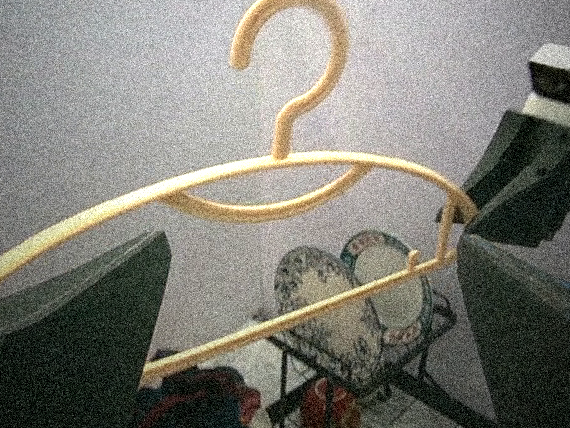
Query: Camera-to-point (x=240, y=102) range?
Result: 105.4 cm
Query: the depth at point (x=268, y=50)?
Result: 103.6 cm
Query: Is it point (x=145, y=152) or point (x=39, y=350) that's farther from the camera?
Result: point (x=145, y=152)
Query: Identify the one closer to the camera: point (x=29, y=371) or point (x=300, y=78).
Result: point (x=29, y=371)
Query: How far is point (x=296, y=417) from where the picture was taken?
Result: 93.5 cm
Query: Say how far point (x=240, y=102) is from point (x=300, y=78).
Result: 14.0 cm
